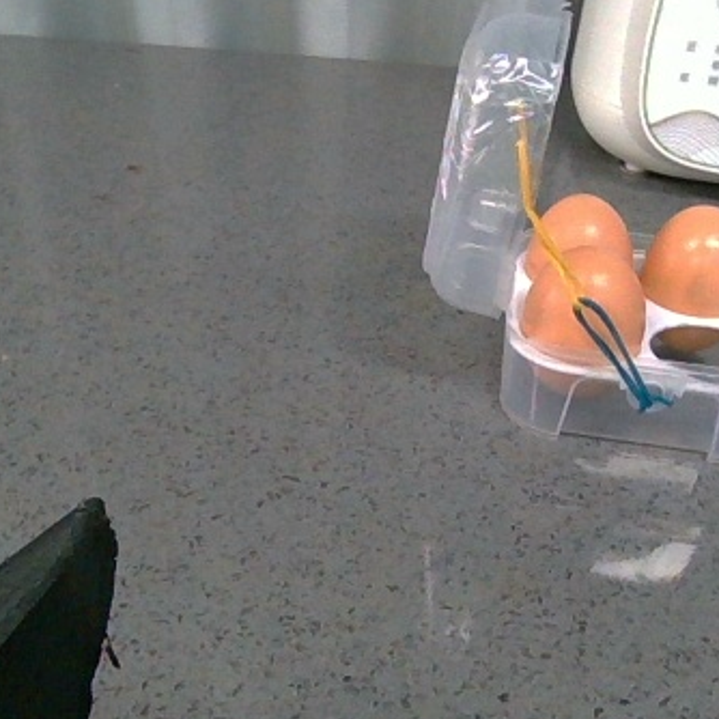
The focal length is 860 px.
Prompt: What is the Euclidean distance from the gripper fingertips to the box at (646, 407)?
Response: 20.2 centimeters

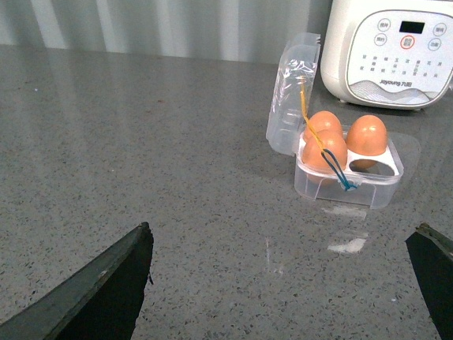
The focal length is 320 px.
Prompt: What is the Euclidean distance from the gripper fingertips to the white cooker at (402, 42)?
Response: 44.2 centimeters

